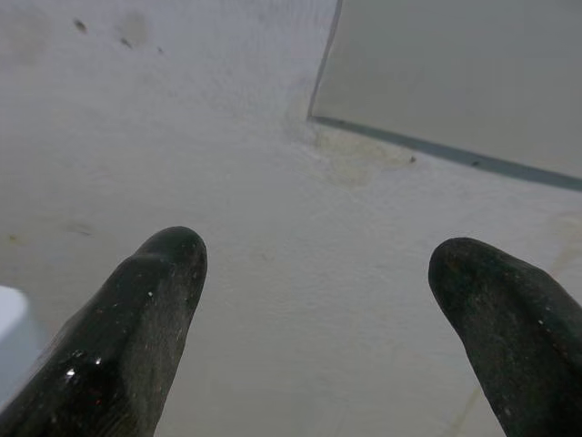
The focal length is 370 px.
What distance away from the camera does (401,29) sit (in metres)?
0.265

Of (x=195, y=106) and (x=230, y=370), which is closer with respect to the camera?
(x=195, y=106)

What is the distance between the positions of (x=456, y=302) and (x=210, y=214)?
0.276 meters

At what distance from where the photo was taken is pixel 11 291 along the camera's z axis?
232 mm

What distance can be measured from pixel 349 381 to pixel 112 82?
1.286 feet

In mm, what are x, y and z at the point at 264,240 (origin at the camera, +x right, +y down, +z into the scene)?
(-29, 22, 351)

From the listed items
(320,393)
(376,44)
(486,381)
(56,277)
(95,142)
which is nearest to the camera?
(486,381)

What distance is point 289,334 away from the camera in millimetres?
404

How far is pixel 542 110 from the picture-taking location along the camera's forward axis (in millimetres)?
290

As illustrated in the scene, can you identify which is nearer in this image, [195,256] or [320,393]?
[195,256]

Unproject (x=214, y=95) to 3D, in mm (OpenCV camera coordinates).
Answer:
(-64, -96, 292)

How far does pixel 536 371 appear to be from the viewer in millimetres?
64

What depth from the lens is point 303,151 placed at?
12.20 inches

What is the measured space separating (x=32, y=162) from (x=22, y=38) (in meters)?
0.101

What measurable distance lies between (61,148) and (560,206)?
0.442 metres

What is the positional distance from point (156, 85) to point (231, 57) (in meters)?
0.064

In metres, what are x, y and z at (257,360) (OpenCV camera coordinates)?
(-0.042, 0.163, 0.422)

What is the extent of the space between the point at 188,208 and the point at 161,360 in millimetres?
277

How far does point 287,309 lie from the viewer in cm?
38.8

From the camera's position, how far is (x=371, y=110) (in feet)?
0.959

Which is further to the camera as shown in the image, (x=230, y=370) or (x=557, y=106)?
(x=230, y=370)

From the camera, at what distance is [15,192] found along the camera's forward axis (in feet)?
1.109

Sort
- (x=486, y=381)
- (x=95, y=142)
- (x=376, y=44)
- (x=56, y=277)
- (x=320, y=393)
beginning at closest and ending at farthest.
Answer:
1. (x=486, y=381)
2. (x=376, y=44)
3. (x=95, y=142)
4. (x=56, y=277)
5. (x=320, y=393)
